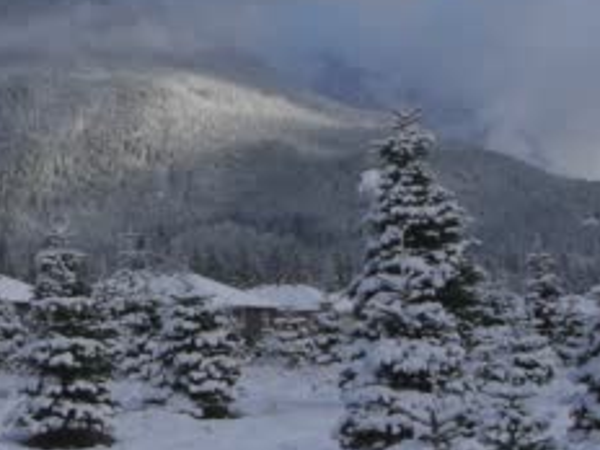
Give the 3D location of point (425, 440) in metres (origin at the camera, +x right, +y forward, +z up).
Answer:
(1.74, 15.86, -3.09)

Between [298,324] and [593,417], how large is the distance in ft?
178

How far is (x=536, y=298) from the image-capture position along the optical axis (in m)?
59.8

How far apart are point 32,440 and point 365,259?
34.2 ft

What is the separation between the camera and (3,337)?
2176 inches

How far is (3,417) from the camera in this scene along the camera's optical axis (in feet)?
104

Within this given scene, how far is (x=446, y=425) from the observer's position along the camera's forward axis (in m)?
16.2

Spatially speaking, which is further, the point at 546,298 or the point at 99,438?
the point at 546,298

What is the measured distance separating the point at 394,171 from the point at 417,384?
492cm

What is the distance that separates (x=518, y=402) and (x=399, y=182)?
7.78 metres

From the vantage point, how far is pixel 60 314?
28835 mm

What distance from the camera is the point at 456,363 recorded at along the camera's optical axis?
2388cm

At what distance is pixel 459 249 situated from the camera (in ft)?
82.8

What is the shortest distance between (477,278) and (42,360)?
1935 cm

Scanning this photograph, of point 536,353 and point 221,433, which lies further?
point 536,353

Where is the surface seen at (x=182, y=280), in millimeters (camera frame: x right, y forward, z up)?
(-4048, 35958, -1925)

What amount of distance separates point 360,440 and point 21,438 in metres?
9.77

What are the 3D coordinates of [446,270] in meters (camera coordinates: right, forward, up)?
(3.15, 24.27, -0.98)

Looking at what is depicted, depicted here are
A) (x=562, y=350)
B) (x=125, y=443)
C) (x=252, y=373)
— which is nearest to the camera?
(x=125, y=443)

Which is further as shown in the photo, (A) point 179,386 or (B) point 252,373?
(B) point 252,373

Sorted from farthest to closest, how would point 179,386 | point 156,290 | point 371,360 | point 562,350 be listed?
point 562,350, point 156,290, point 179,386, point 371,360

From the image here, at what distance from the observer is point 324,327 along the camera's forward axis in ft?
234

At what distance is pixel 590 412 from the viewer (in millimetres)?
19429
